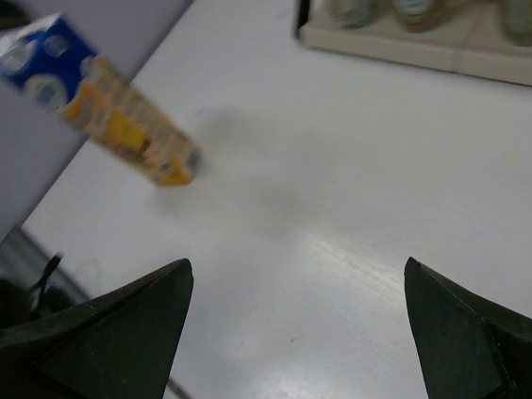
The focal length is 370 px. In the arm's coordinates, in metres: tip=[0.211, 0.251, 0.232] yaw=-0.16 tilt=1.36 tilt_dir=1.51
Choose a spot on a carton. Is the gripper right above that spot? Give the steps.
Carton: pixel (47, 60)
Where the gripper would land: (402, 347)
Error right in the image ≈ -0.265 m
Error up in the image ≈ 0.242 m
Image right, in the arm's axes = (cos(yaw), sin(yaw)) = (cos(-0.16), sin(-0.16)) = (0.987, -0.159)
Image up, in the arm's axes = (-sin(yaw), cos(yaw)) = (0.159, 0.987)
Move = error right * image right + error up * image up = -0.265 * (0.987, -0.159) + 0.242 * (0.159, 0.987) = (-0.223, 0.281) m
Target = tip + move = (0.211, 0.251) + (-0.223, 0.281) = (-0.012, 0.532) m
Distance to move = sqrt((-0.223)^2 + 0.281^2) = 0.359 m
Lined up (within 0.02 m)? 0.359 >= 0.02, so no
